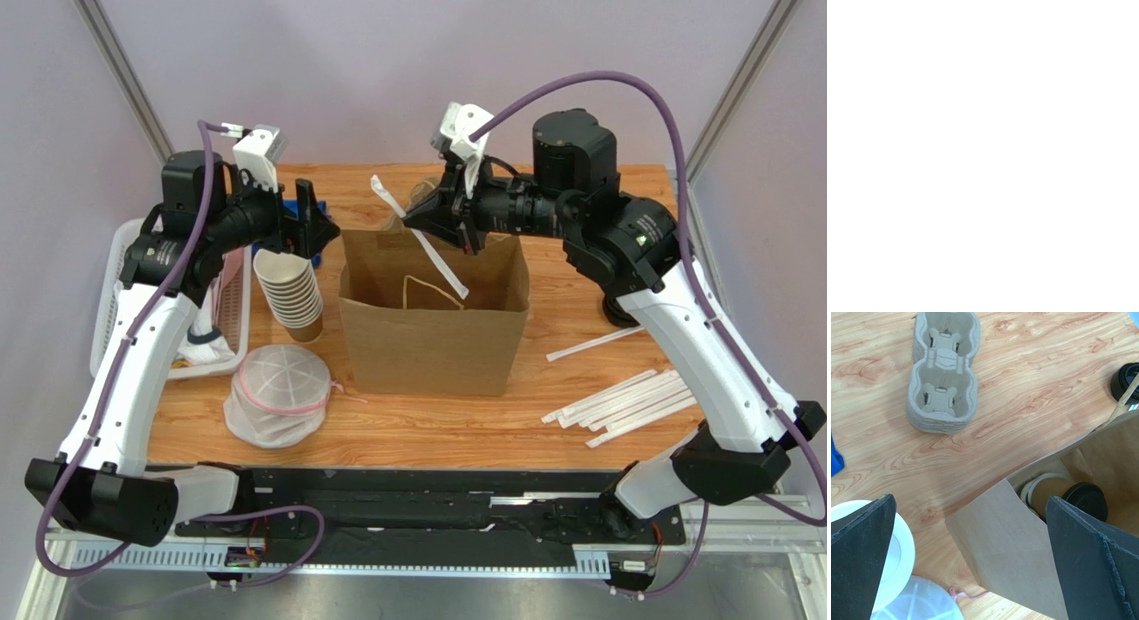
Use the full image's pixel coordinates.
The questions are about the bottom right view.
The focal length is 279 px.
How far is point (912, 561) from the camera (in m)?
0.23
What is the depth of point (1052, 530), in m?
0.14
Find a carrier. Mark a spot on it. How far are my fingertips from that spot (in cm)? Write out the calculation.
Where the fingertips would meet: at (970, 504), depth ≈ 14.9 cm
Carrier: at (943, 373), depth ≈ 44.1 cm
Forward = object depth - fingertip depth = 44.1 - 14.9 = 29.2 cm
Right of the fingertips ≈ -4.4 cm
Down from the fingertips ≈ -17.0 cm
Distance = √(forward² + right² + down²) = √(29.2² + (-4.4)² + (-17.0)²) = 34.1 cm
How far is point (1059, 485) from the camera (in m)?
0.44
